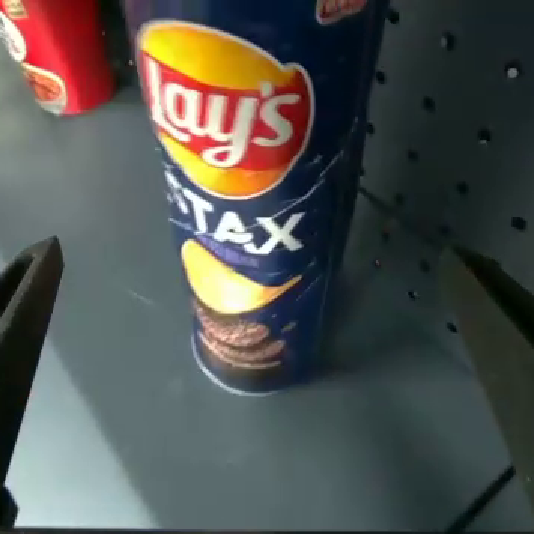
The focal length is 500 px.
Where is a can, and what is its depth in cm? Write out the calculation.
Pixel: (48, 29)
Opposite edges: (16, 60), (102, 40)
Span in the image = sqrt((102 - 16)**2 + (60 - 40)**2) = 88 px
Actual span ~ 6.2 cm
Distance from the camera = focal length * actual span / span in the image = 500 * 6.2 / 88 = 35.2 cm
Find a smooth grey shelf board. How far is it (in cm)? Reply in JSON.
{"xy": [366, 452], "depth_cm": 24.0}
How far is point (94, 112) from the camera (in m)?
0.406
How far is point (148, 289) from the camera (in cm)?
31.3
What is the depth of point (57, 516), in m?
0.232
